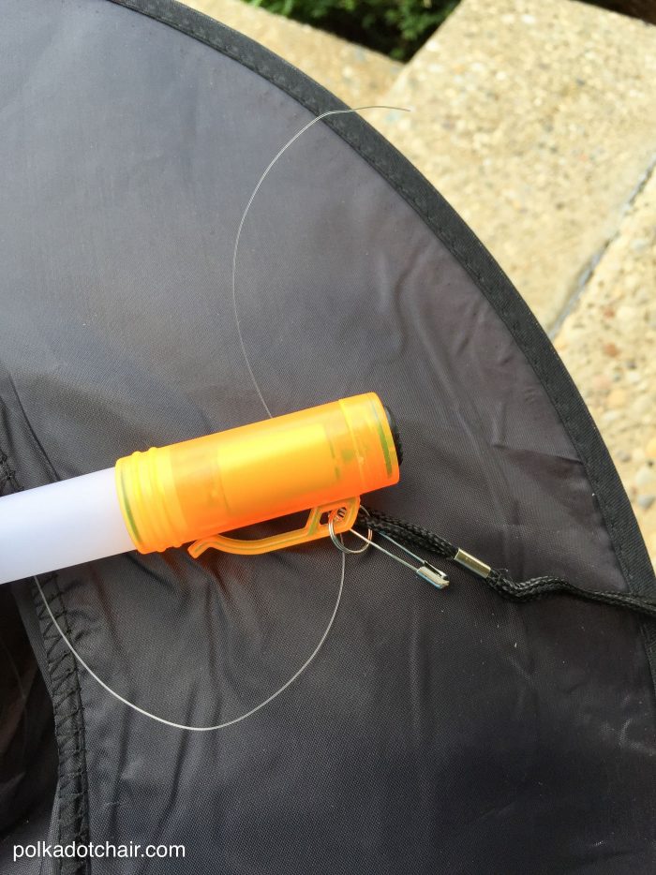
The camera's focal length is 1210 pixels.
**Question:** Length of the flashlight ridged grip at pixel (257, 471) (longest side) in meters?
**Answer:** 0.065 m

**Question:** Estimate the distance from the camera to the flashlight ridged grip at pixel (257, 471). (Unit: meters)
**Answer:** 0.281 m

